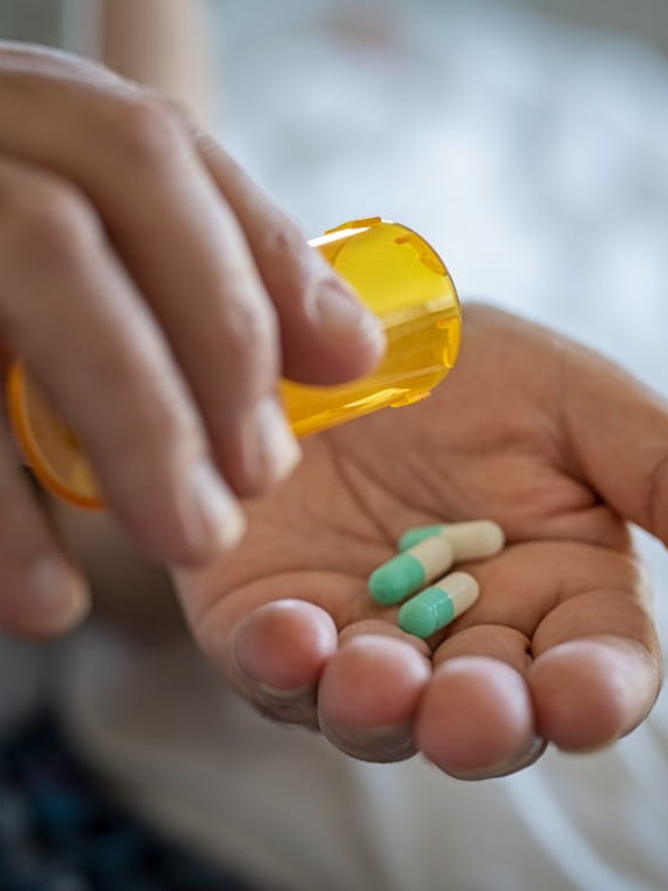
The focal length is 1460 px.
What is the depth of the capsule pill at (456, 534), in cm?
28.2
